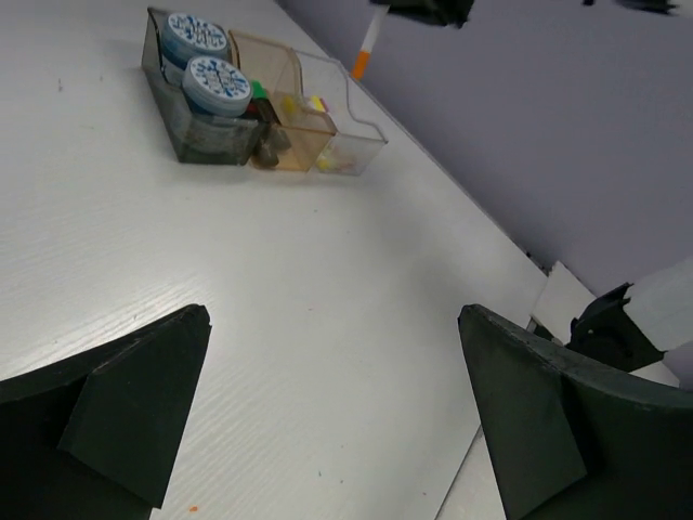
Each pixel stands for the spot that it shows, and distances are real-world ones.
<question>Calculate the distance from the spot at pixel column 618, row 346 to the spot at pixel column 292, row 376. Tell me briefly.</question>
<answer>approx 0.301 meters</answer>
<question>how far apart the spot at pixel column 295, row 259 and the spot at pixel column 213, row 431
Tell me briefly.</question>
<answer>Around 0.181 meters.</answer>
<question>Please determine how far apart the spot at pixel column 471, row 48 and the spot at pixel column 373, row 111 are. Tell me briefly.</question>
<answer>Around 0.177 meters, point to point.</answer>
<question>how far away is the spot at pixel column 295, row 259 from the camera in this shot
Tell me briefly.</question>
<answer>About 0.418 meters.</answer>
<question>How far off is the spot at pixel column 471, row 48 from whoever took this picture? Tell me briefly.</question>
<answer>About 0.653 meters from the camera.</answer>
